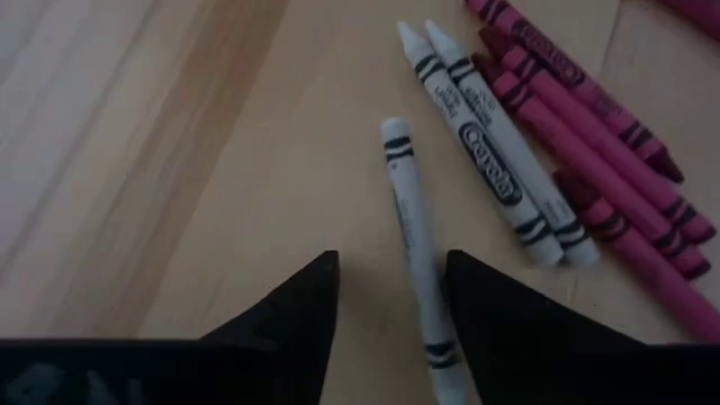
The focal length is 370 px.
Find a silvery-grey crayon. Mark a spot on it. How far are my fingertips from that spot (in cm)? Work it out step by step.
Where the fingertips would meet: at (396, 269), depth ~ 11.0 cm
Silvery-grey crayon: at (521, 213), depth ~ 10.0 cm
Forward = object depth - fingertip depth = 10.0 - 11.0 = -1.0 cm
Right of the fingertips ~ 3.4 cm
Down from the fingertips ~ -1.7 cm
Distance = sqrt(forward**2 + right**2 + down**2) = sqrt((-1.0)**2 + 3.4**2 + (-1.7)**2) = 3.9 cm
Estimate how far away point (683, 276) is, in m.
0.099
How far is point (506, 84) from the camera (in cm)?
10.9
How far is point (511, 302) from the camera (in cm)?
7.3
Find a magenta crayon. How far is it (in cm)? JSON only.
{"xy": [638, 134], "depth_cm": 10.1}
